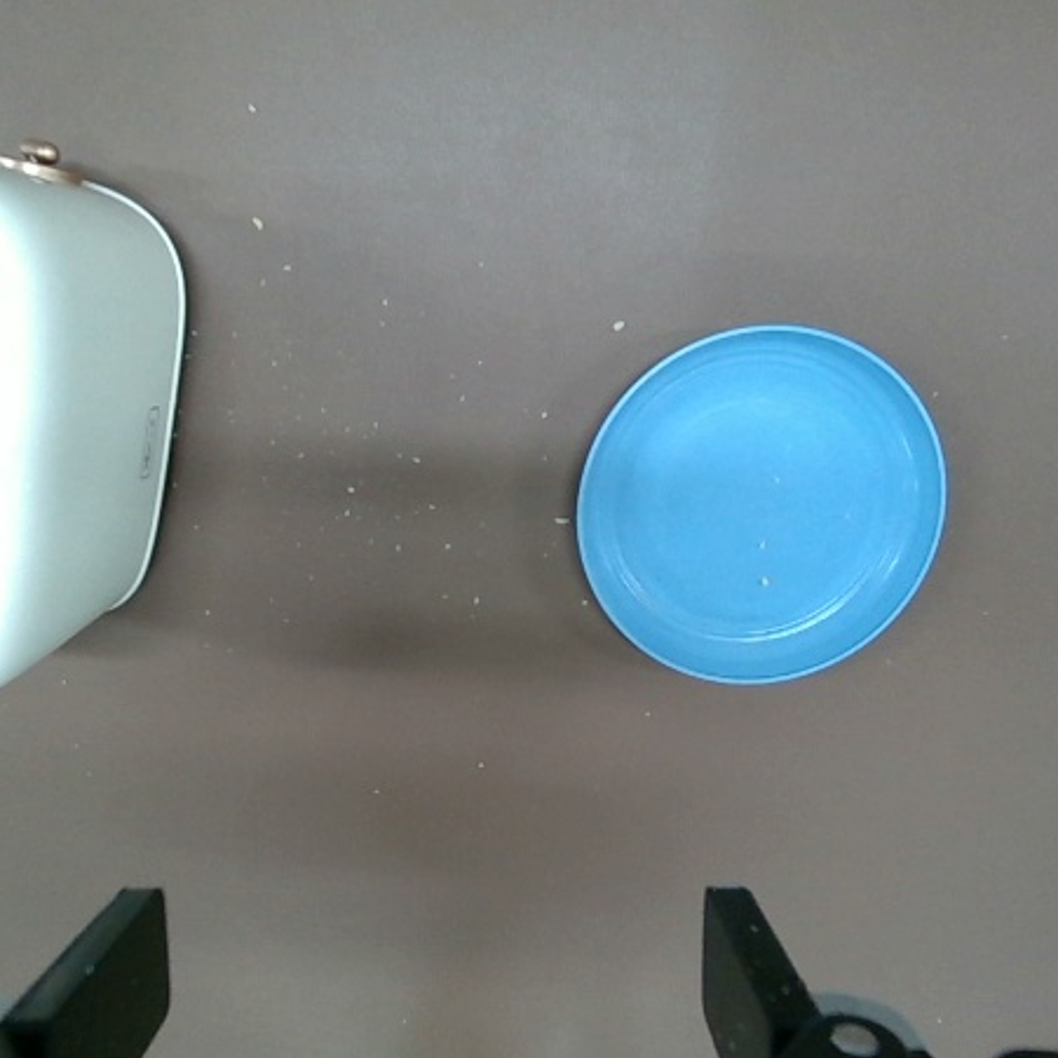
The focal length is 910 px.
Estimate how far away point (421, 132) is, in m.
0.460
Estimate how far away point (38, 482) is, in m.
0.360
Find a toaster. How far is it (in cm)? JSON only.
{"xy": [5, 296], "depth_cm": 32.9}
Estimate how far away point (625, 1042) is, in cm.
62.2
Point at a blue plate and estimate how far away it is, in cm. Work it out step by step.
Position in the image: (761, 507)
Opposite edges: (580, 504), (944, 504)
Apparent size = 944 − 580 = 364 px
Physical size ≈ 19.7 cm
Distance = focal length × physical size / apparent size = 910 × 19.7 / 364 = 49.2 cm
